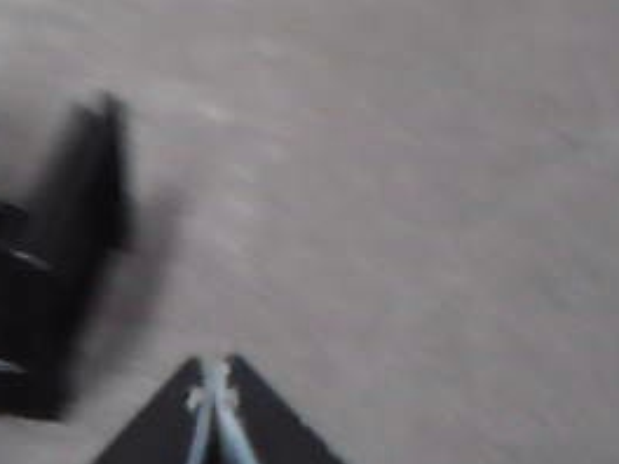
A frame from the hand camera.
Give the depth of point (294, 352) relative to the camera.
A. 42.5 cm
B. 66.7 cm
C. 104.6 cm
A. 42.5 cm
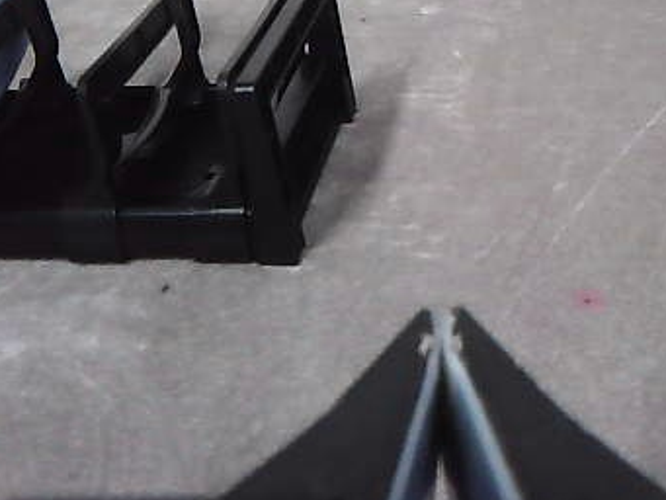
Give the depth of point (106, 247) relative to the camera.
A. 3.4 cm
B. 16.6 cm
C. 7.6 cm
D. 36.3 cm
D. 36.3 cm
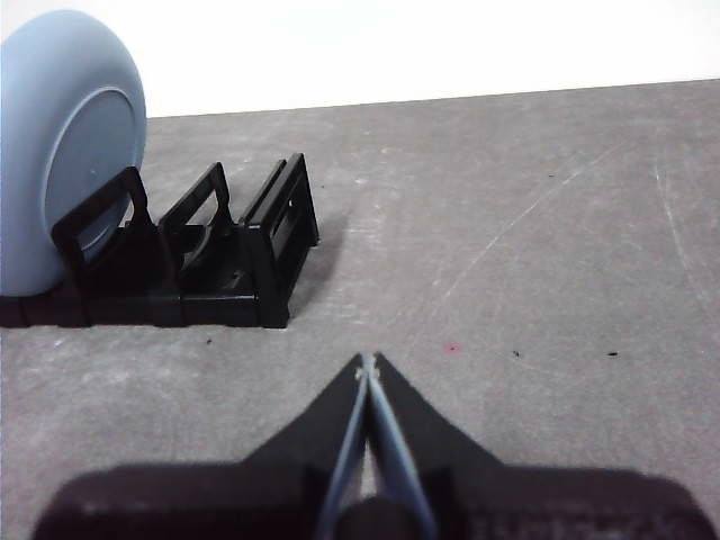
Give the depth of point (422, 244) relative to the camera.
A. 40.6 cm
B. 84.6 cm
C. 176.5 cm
A. 40.6 cm
